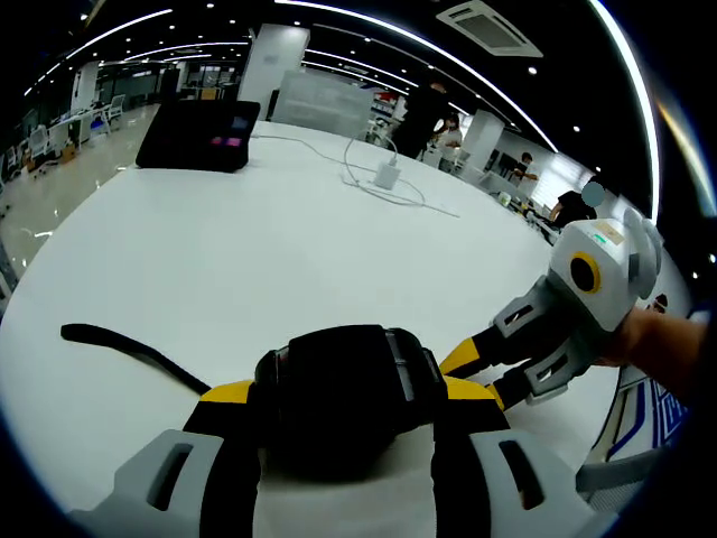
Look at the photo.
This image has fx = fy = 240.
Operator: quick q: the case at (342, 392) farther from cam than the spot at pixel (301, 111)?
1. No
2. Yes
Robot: 1.
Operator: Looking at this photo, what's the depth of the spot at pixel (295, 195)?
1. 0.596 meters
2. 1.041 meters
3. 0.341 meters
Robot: 3.
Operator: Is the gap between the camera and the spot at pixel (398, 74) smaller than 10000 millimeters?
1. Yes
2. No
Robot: 1.
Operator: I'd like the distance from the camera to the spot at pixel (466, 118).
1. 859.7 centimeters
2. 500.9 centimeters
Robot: 2.
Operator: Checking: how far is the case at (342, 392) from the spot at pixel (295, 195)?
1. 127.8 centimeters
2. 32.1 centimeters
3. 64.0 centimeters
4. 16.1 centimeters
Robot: 2.
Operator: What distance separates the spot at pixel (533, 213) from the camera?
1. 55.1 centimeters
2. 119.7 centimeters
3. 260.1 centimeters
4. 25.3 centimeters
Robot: 2.
